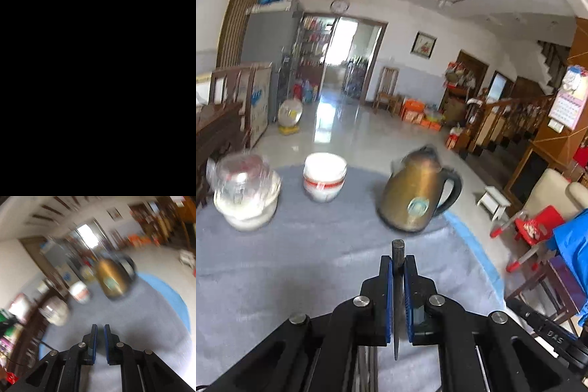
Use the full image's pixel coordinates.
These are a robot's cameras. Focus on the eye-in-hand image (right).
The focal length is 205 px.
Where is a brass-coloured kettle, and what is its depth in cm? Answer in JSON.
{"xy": [415, 197], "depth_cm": 49.6}
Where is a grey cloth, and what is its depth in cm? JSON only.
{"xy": [295, 263], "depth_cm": 39.5}
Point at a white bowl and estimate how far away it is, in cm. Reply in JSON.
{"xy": [247, 221], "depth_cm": 38.2}
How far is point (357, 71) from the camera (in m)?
3.72
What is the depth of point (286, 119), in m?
2.02
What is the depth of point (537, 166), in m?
1.79
